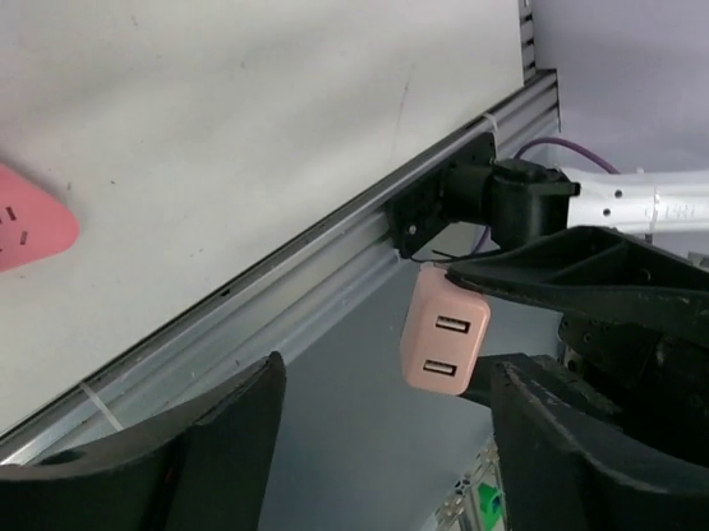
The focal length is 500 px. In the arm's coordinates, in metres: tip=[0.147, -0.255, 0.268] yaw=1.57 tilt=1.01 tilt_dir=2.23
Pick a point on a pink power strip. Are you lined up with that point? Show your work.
Pink power strip: at (38, 229)
Spot straight below the gripper: (69, 247)
Error right in the image: about -0.022 m
Error up in the image: about 0.018 m
Image right, in the arm's axes = (cos(yaw), sin(yaw)) = (cos(1.57), sin(1.57)) = (0.001, 1.000)
Image up, in the arm's axes = (-sin(yaw), cos(yaw)) = (-1.000, 0.001)
Move = error right * image right + error up * image up = -0.022 * (0.001, 1.000) + 0.018 * (-1.000, 0.001) = (-0.018, -0.022) m
New position = tip + move = (0.147, -0.255) + (-0.018, -0.022) = (0.129, -0.277) m
Distance to move = sqrt((-0.018)^2 + (-0.022)^2) = 0.028 m
Lined up (within 0.02 m)? 0.028 >= 0.02, so no
